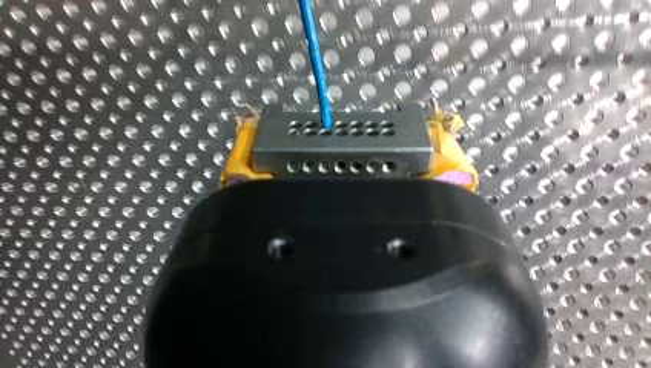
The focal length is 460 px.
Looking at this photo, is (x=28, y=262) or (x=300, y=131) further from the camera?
(x=28, y=262)

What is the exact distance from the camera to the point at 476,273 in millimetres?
75

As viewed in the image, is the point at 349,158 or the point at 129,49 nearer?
the point at 349,158

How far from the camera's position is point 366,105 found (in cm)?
27.1

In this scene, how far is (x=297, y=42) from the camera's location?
0.864 ft

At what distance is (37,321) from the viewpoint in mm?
411

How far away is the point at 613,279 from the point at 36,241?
419 mm

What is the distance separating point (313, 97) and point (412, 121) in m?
0.153

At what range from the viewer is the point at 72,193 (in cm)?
34.4

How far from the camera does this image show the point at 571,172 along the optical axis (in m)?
0.262

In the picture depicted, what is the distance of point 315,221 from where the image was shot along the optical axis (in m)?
0.083

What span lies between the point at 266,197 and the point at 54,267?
363 mm

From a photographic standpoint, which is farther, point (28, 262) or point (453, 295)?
point (28, 262)

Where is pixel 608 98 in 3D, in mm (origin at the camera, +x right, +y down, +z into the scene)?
(150, -47, 243)

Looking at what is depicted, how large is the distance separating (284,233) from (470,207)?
36 mm

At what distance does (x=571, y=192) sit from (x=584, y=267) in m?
0.052

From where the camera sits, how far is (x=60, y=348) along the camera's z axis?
42.1 centimetres

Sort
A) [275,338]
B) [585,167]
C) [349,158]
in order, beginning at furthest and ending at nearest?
[585,167], [349,158], [275,338]

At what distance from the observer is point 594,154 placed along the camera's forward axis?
25.7 cm

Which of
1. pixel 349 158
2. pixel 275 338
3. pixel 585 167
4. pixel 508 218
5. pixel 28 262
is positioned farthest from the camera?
pixel 28 262

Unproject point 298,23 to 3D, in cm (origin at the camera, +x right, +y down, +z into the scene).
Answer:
(-1.5, -9.3, 26.0)

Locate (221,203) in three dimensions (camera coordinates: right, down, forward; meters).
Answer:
(-0.020, 0.003, 0.090)

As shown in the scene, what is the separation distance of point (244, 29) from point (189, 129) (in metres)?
0.077
